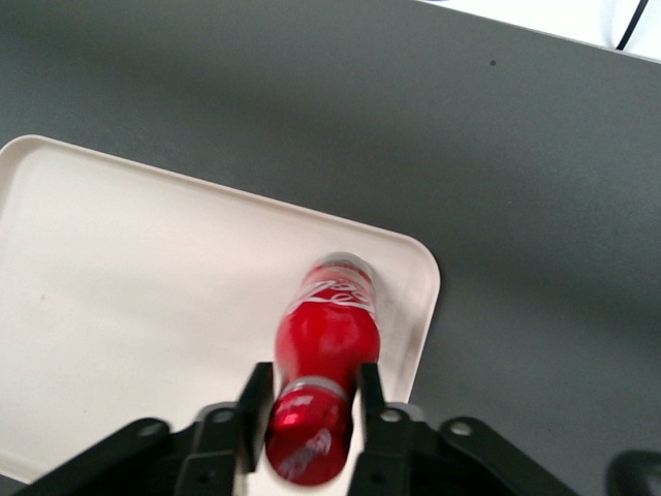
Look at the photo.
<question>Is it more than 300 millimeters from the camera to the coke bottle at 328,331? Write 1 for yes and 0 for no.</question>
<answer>0</answer>
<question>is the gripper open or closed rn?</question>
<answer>partly open, fingers around a bottle</answer>
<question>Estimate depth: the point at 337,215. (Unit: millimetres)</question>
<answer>around 309 millimeters</answer>
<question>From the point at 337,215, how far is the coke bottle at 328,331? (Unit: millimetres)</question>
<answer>around 163 millimeters</answer>
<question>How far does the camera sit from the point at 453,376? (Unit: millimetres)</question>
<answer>around 297 millimeters</answer>
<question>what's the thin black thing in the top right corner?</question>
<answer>It looks like a piece of black cable on a white surface.</answer>
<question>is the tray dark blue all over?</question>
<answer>no, it's cream / off-white</answer>
